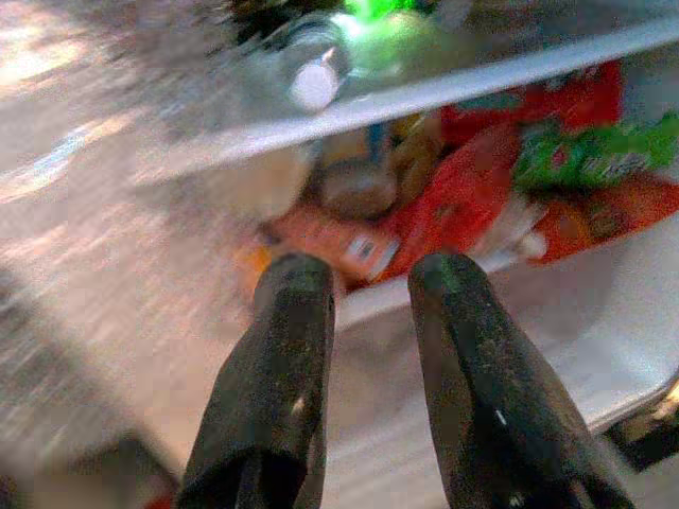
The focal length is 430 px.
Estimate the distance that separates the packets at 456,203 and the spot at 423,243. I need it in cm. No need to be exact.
approx. 6 centimetres
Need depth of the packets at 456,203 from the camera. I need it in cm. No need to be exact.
approx. 48 centimetres
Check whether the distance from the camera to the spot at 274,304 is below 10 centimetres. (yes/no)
yes
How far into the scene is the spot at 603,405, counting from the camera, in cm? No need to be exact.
approx. 63 centimetres
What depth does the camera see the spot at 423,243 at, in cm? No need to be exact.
approx. 49 centimetres
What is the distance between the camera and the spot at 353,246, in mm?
approx. 486 millimetres
